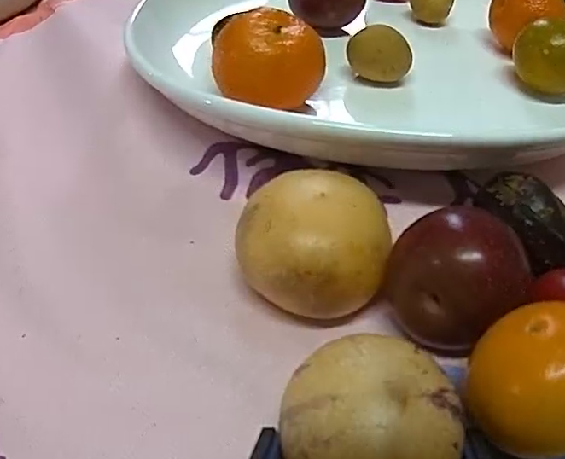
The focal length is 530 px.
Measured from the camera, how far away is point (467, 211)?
13.5 cm

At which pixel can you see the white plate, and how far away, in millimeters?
(453, 141), 151 millimeters

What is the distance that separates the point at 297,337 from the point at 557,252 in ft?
0.269

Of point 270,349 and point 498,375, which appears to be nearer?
point 498,375

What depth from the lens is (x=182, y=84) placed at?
0.180 metres

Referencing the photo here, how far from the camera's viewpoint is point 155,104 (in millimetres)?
229

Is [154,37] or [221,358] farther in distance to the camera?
[154,37]

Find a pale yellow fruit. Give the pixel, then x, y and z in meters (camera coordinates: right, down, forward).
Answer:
(369, 427), at (0.016, 0.037, 0.093)

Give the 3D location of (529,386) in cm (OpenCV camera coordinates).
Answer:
(4.6, 2.9, 8.8)

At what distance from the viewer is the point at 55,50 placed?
28.4 cm

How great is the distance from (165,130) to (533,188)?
0.147 meters

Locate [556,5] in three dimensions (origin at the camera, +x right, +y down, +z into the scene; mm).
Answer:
(136, -124, 231)

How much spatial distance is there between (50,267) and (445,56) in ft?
0.691

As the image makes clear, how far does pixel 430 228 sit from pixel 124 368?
9.4cm

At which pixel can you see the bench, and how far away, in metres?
[26, 295], 0.163 metres

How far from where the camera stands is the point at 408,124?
0.208 meters

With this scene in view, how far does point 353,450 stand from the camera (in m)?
0.093

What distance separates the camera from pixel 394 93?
22.7 cm

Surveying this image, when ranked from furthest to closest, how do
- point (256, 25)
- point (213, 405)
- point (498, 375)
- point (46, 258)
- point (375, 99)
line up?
point (375, 99) → point (256, 25) → point (46, 258) → point (213, 405) → point (498, 375)

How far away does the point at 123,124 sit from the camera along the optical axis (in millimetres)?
224
